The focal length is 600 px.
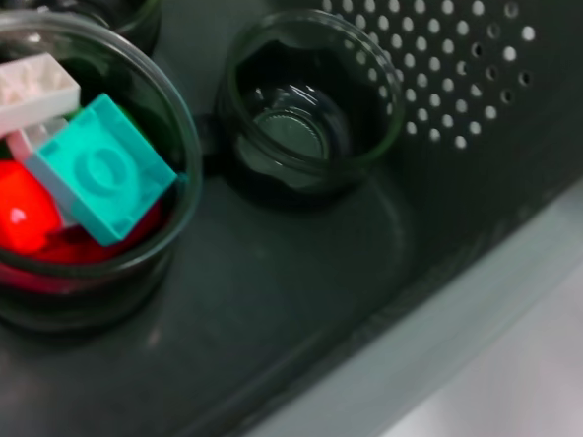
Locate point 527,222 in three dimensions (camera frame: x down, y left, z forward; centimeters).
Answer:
(0.1, -4.1, 10.7)

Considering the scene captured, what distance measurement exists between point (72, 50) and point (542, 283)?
0.476 ft

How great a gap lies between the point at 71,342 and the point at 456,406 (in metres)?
0.157

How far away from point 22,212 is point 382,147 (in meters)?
0.135

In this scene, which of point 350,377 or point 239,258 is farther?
point 239,258

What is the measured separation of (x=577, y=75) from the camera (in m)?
0.191

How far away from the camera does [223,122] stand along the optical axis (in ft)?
0.788

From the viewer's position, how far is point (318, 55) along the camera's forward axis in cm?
26.8

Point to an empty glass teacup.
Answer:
(309, 106)

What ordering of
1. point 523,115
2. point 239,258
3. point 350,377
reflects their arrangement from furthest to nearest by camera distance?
point 239,258 → point 523,115 → point 350,377

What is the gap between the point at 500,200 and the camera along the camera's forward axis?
0.764ft

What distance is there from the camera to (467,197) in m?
0.247

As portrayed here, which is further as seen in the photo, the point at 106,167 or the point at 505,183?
the point at 505,183

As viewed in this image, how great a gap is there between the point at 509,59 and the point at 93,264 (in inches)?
6.07

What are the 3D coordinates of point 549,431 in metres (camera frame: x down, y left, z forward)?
(0.091, -0.110, 0.259)

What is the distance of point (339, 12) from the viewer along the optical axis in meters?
0.270

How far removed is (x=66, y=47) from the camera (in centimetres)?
17.8

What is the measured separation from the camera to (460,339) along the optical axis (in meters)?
0.094
